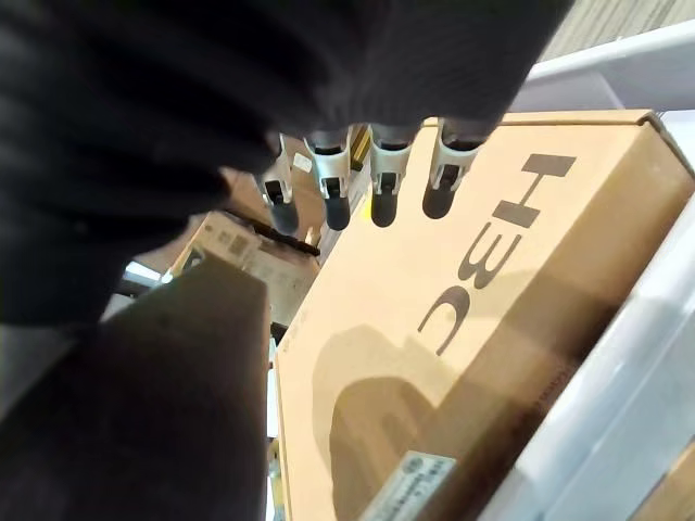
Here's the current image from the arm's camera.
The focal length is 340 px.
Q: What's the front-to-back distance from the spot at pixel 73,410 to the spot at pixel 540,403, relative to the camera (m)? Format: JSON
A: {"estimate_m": 0.160}
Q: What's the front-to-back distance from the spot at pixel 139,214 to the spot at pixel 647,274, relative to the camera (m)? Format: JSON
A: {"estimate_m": 0.130}
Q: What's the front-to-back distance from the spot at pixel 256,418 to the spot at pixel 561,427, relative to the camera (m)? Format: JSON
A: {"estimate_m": 0.122}
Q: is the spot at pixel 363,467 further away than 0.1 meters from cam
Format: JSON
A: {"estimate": true}
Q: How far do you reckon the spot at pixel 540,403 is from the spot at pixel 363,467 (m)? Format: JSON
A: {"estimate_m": 0.129}
